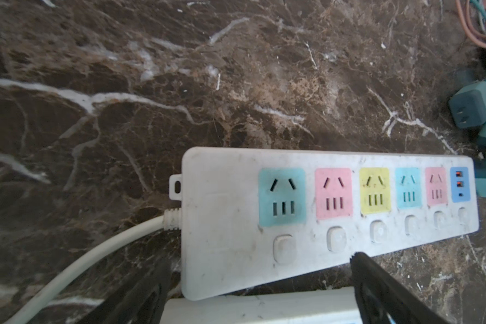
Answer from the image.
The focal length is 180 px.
- How far forward of the tool tip is the plug at pixel (472, 103), along the tool axis? Give it in centimeters. Return JSON.
- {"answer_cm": 16.6}
- Is the gap between the fingertips and the multicoloured power strip at pixel (281, 211) smaller than 2 centimeters? Return JSON.
- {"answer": false}
- If I wanted my jaws lined up with the plug at pixel (472, 103), how far would I slide sideways? Give it in centimeters. Return JSON. Count right as positive.
- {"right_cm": 26.5}
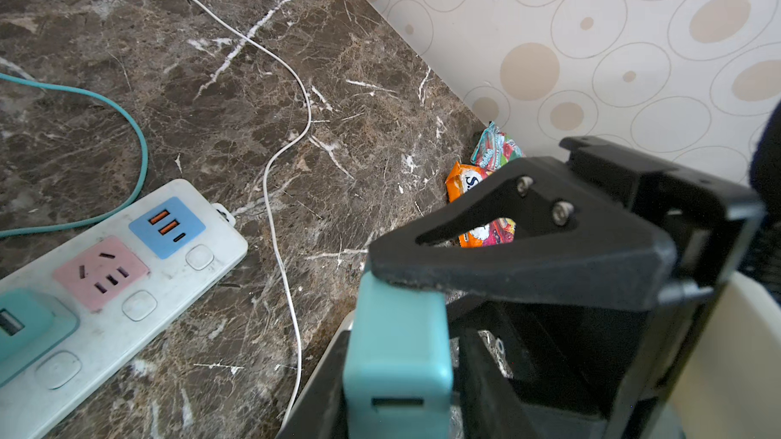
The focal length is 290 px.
- How far forward of the tool tip is the free pink socket at pixel (107, 268), along the tool axis? Give it in centimeters. Return JSON.
- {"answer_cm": 8.8}
- Is the gap between the fingertips and the white power strip at pixel (124, 302) smaller than 10 centimeters? Return JSON.
- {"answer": false}
- If I wanted my jaws lined up with the free pink socket at pixel (107, 268), how far would I slide sideways? Give it in centimeters. Return JSON. Count right as positive.
- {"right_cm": -19.9}
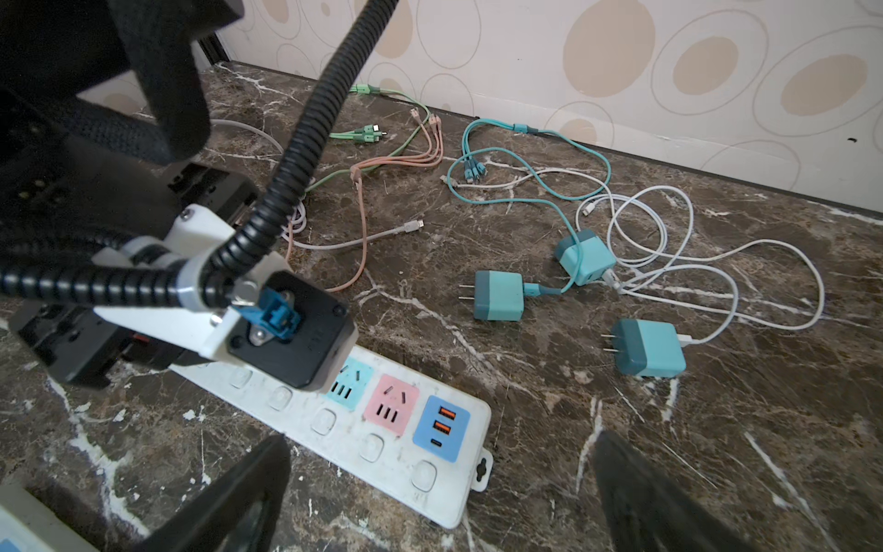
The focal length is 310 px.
- How far forward of the tool tip is the short white power strip at pixel (393, 426), along the tool axis? Give it in centimeters. Return JSON.
- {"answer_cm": 9.6}
- Is the gap between the fingertips and the plug at pixel (645, 342) smaller than 30 centimeters? Return JSON.
- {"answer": true}
- If I wanted my jaws lined up with the short white power strip at pixel (393, 426), how far would I slide sideways? Give it in centimeters. Return JSON. Use signs: + is right.
- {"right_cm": -3.3}
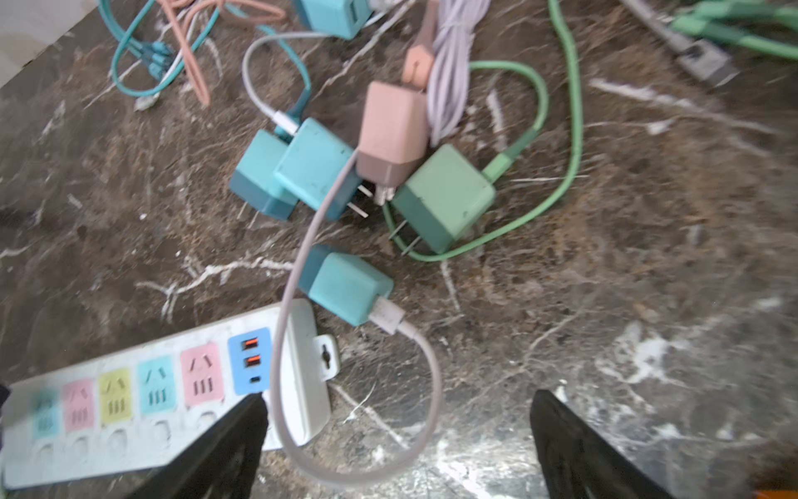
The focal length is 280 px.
- How far forward of the tool tip is the white power strip at pixel (112, 414), along the tool axis? Give it in centimeters. Return JSON.
- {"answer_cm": 7.0}
- Is the gap between the fingertips and the teal plug at pixel (342, 283) smaller than 3 centimeters? Return JSON.
- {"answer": false}
- If I wanted my jaws lined up with the white power strip at pixel (112, 414), how far would I slide sideways? Give it in centimeters. Return JSON. Use signs: + is right.
- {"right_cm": -20.8}
